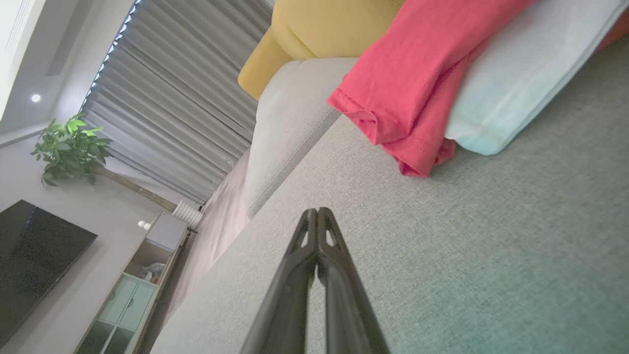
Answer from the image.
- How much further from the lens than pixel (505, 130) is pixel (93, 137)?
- 2.60 m
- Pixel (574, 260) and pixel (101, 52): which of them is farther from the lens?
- Pixel (101, 52)
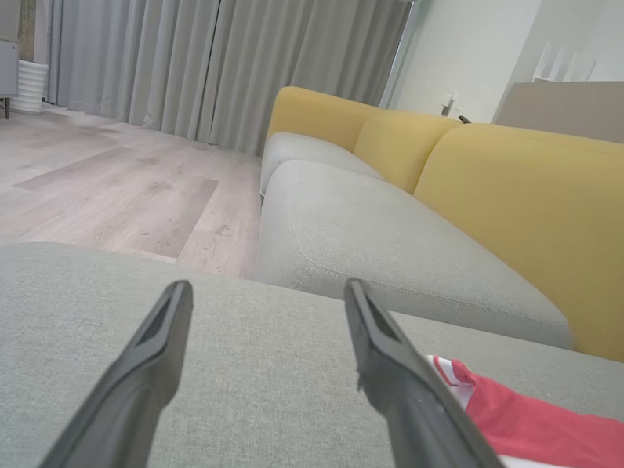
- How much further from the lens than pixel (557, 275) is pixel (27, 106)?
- 1.72 m
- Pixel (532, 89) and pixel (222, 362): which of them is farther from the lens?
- Pixel (532, 89)
